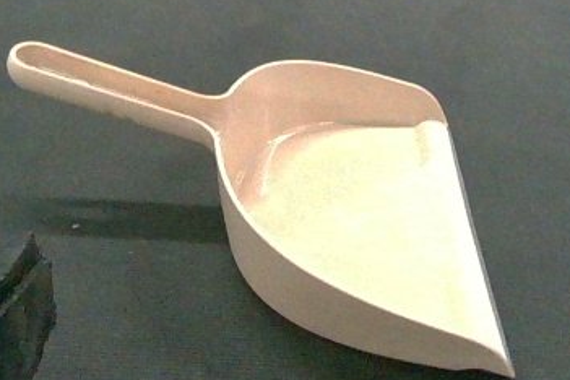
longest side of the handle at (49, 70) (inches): 5.0
